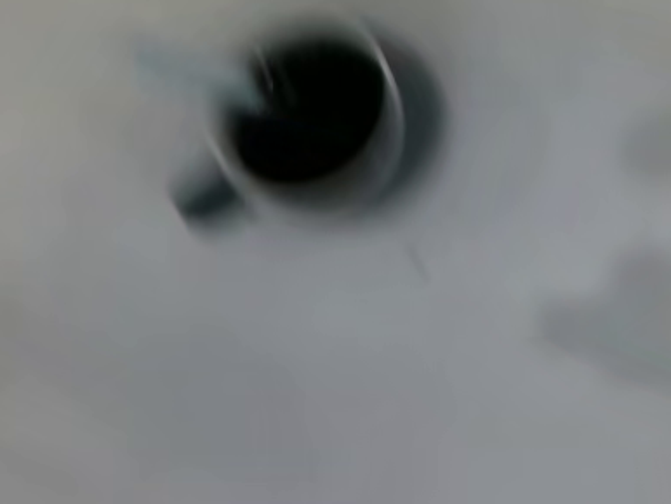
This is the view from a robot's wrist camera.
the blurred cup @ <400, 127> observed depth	0.484 meters.
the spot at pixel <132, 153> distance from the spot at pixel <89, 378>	0.117 meters.
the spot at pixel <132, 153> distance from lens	0.538 meters.
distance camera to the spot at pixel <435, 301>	0.505 meters.
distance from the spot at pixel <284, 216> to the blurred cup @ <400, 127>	0.077 meters.
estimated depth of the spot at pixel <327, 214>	0.516 meters.
